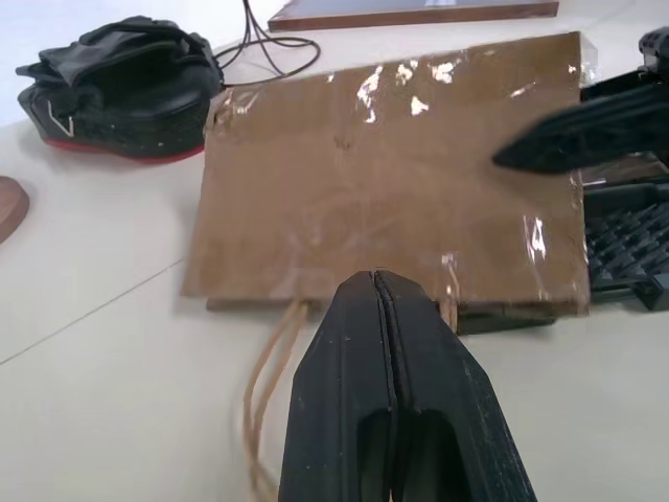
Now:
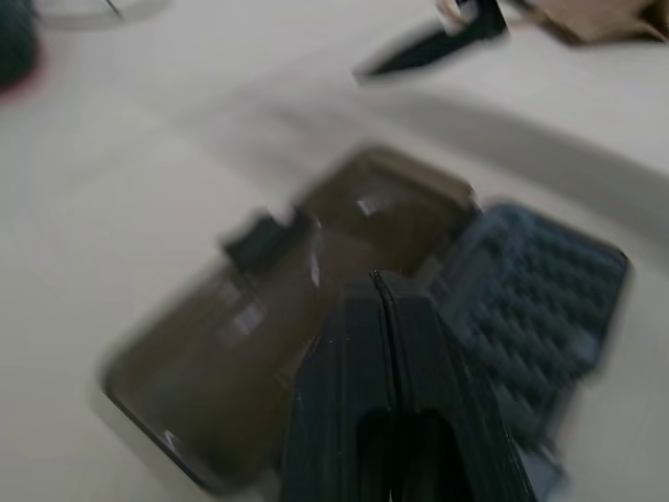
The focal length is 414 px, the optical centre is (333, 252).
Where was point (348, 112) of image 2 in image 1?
hidden
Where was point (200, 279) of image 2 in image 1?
hidden
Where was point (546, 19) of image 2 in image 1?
out of view
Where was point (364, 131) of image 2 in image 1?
hidden
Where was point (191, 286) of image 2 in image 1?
hidden
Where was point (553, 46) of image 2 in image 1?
out of view
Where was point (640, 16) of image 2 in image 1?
out of view
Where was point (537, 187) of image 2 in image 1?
out of view
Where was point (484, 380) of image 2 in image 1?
on the gripper
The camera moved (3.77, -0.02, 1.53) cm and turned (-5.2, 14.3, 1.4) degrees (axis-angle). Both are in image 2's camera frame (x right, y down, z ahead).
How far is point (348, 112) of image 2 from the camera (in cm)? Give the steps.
Same point in image 1: hidden, so can't triangulate
Estimated depth ≈ 30.2 cm
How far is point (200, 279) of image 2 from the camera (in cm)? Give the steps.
Same point in image 1: hidden, so can't triangulate
Estimated depth ≈ 19.9 cm
